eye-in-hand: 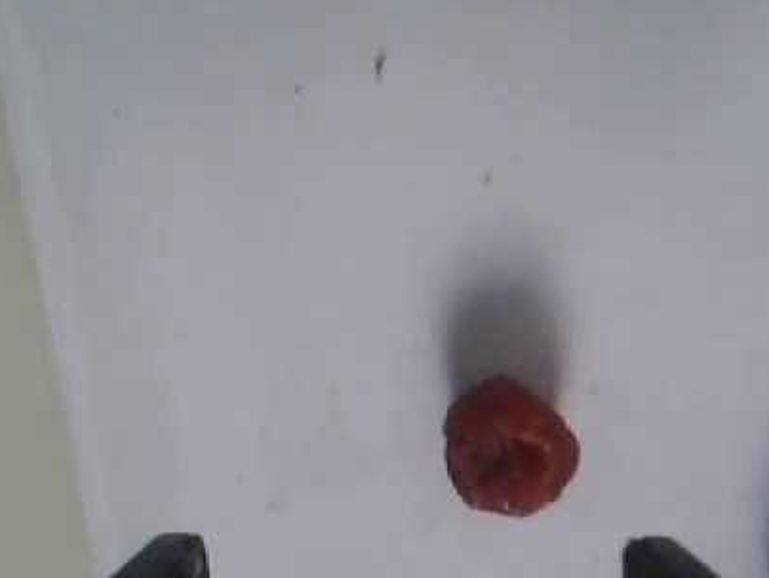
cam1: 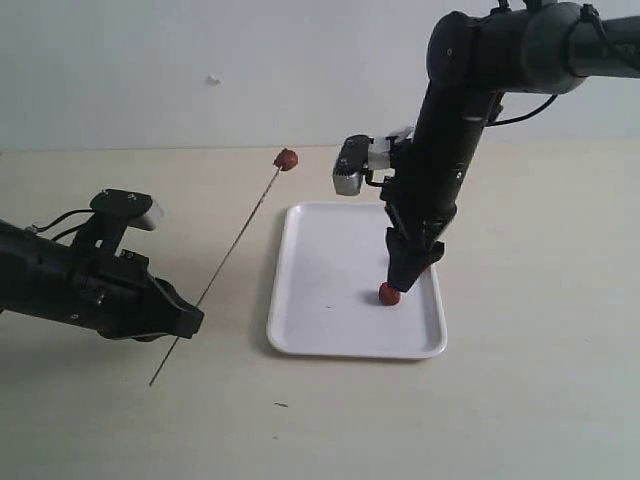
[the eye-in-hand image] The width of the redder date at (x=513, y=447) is 25 millimeters.
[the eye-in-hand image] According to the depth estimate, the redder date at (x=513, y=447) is 166 millimeters from the camera.
